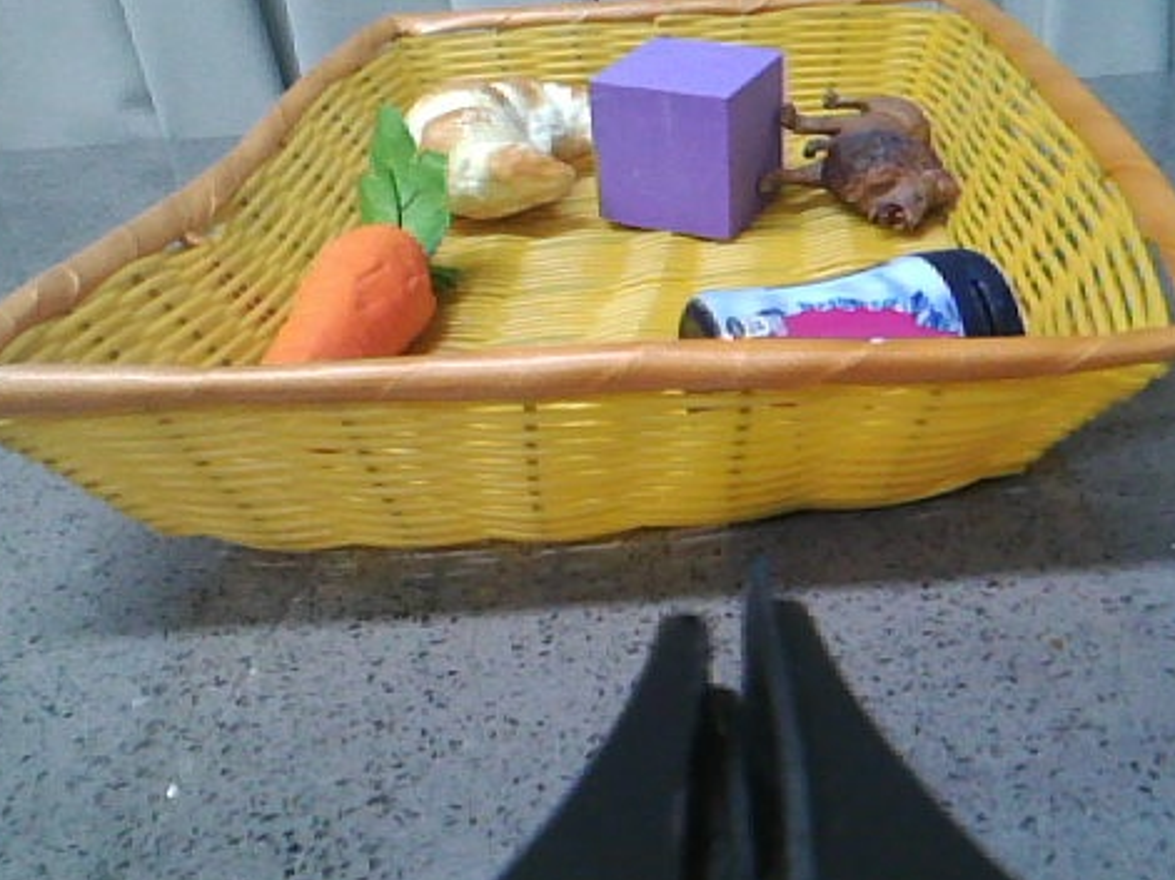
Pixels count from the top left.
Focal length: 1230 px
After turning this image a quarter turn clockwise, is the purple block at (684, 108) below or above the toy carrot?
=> below
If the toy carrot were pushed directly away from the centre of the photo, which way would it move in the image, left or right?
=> left
